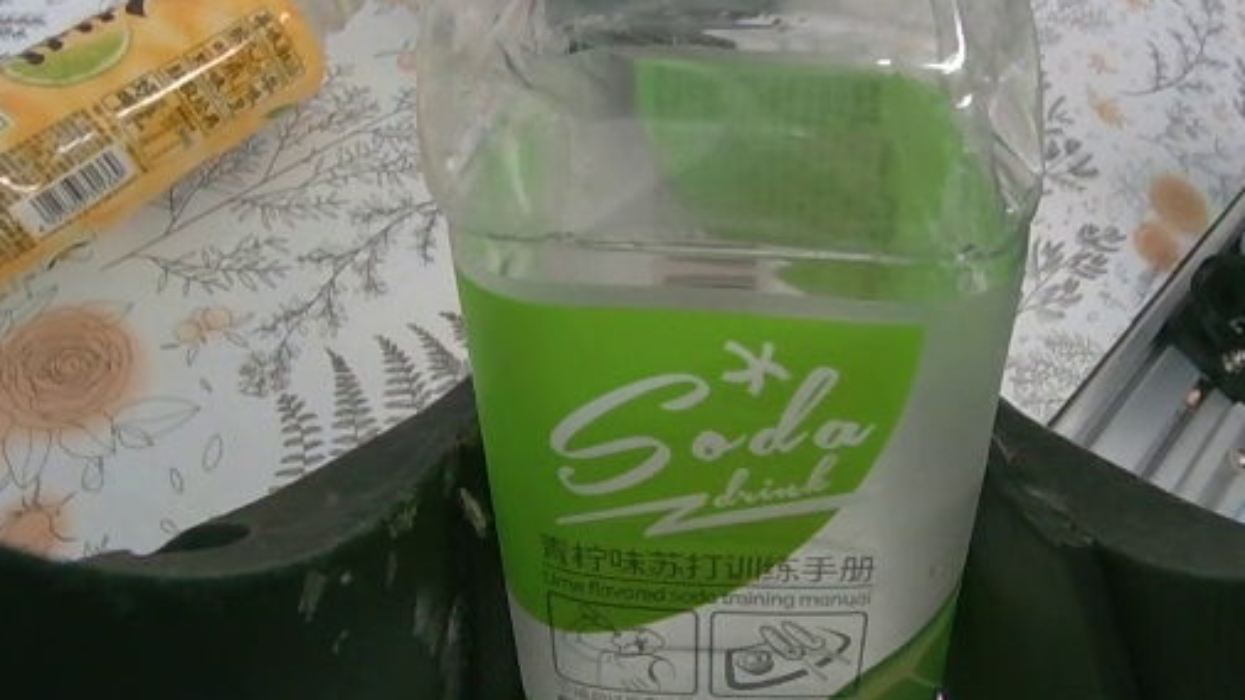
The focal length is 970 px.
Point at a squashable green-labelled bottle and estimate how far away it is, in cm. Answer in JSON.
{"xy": [733, 134], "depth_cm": 7.5}
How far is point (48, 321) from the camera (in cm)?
32.8
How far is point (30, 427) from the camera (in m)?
0.311
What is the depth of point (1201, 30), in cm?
64.3
